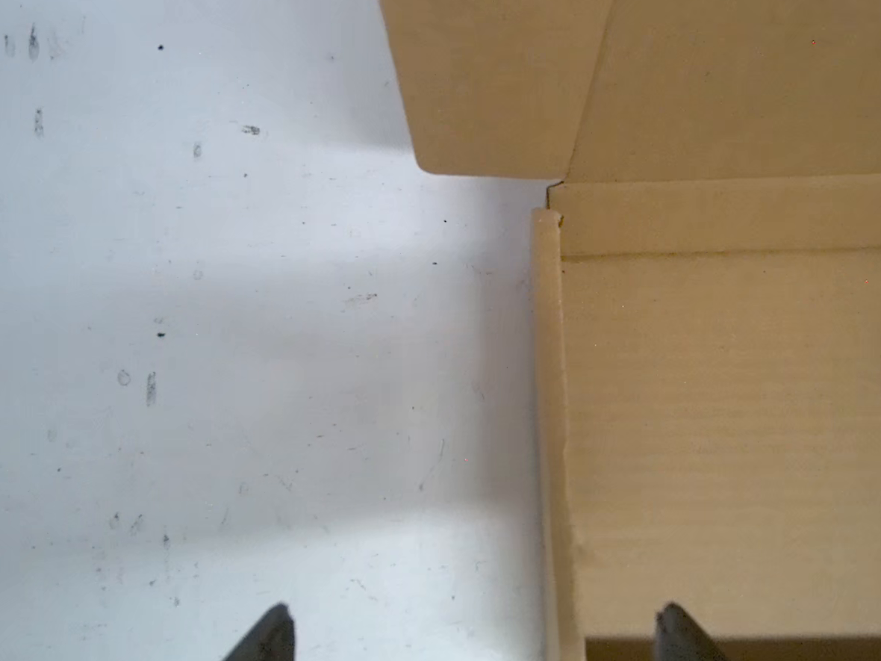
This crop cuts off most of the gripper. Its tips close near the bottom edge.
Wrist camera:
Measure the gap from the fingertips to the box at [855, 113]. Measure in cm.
I'd put it at 15.8 centimetres.
